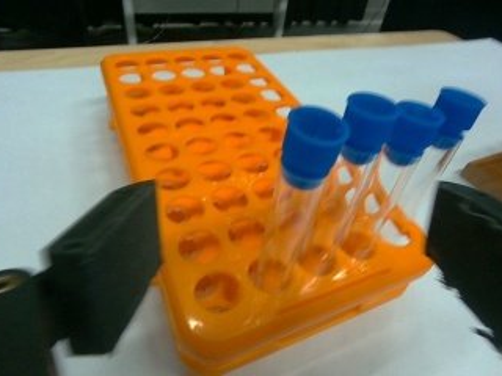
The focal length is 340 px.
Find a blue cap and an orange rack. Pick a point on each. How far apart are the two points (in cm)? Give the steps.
Blue cap: at (319, 132), depth ≈ 9.3 cm
Orange rack: at (200, 104), depth ≈ 22.9 cm
Offset in the image plane ≈ 7.1 cm
Depth offset = 22.9 - 9.3 = 13.6 cm
Distance = √(offset in the image plane² + depth offset²) = √(7.1² + 13.6²) = 15.3 cm
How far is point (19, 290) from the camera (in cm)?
5.7
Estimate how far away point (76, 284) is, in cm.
6.1
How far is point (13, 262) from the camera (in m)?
0.181
